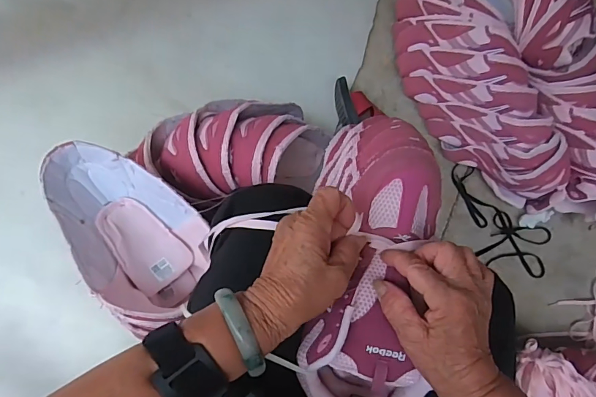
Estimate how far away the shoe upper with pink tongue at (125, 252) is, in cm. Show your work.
Endpoints: (45, 154), (187, 301)
Real size ≈ 27.1 cm
Apparent size = √((187 - 45)² + (301 - 154)²) = 204 px
Focal length ≈ 410 px
Depth = focal length × real size / apparent size = 410 × 27.1 / 204 = 54.5 cm
